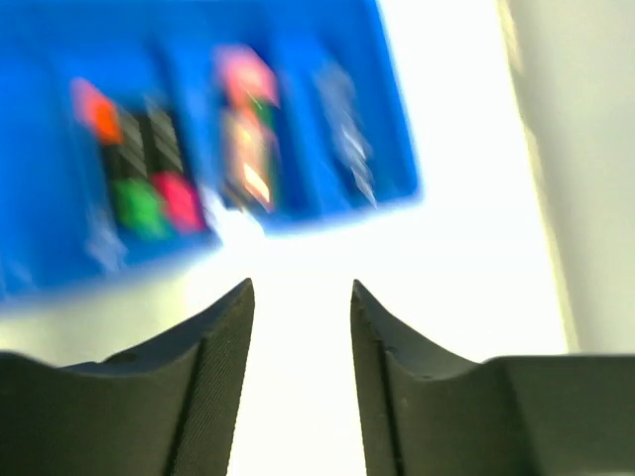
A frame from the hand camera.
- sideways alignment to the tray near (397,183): 3.0 in right
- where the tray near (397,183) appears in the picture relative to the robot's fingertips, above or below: above
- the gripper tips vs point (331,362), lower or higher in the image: higher
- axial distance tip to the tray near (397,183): 7.1 in
